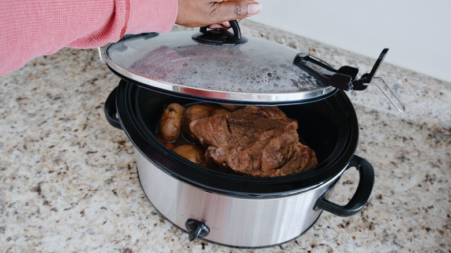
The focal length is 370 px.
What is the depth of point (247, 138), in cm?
56.7
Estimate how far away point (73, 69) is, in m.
0.852
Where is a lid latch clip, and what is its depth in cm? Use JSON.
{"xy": [346, 76], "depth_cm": 43.7}
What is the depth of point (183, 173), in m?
0.448
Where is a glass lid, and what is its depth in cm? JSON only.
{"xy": [216, 67], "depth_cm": 45.4}
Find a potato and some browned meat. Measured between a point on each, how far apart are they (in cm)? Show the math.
Potato: pixel (171, 122), depth ~ 60.9 cm
Browned meat: pixel (253, 142), depth ~ 56.0 cm
Difference across the image ~ 13.5 cm
Depth difference = 60.9 - 56.0 = 4.9 cm
Distance = sqrt(difference across the image**2 + depth difference**2) = sqrt(13.5**2 + 4.9**2) = 14.4 cm
